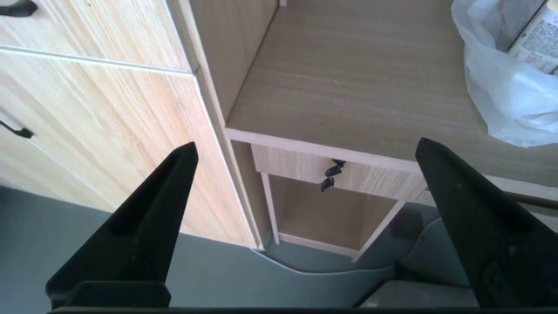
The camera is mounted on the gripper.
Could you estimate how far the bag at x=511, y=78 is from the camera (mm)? Around 323mm.
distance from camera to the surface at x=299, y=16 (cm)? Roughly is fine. Around 53cm.
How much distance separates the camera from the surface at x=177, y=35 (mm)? Around 268mm.
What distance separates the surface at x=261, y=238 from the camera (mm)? Around 865mm.
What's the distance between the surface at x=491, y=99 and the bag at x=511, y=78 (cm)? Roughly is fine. Around 5cm.
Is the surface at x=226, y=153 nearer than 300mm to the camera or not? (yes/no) No.
